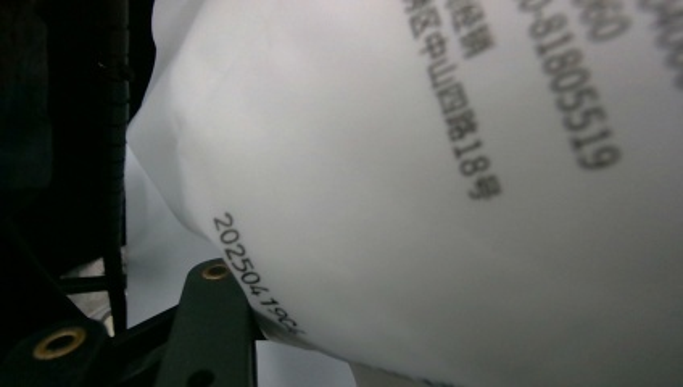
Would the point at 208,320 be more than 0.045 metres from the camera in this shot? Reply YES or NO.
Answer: YES
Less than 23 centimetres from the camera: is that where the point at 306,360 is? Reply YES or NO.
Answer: YES
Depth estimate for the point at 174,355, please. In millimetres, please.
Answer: The depth is 62 millimetres.
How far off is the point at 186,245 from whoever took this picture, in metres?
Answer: 0.217 metres.
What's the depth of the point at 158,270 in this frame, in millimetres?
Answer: 213 millimetres or so.
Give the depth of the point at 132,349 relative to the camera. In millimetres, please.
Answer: Close to 73 millimetres.
